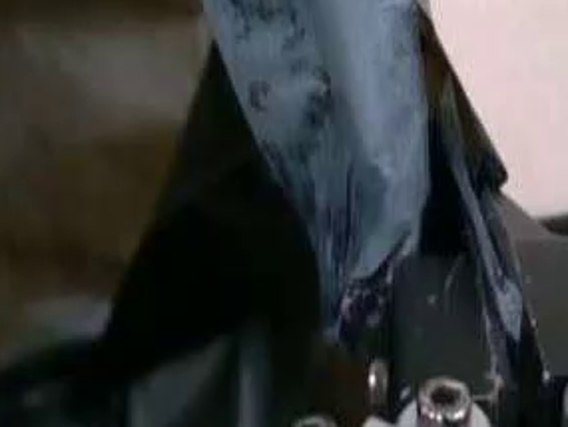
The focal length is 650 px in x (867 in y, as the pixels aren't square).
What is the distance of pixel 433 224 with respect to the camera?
12.2 cm

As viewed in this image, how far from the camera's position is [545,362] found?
8.8 centimetres

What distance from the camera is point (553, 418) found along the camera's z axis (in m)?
0.09

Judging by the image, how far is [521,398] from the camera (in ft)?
0.30

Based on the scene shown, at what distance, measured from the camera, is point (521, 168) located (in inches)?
20.43

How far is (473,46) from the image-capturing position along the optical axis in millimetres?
477

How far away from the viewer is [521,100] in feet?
1.61
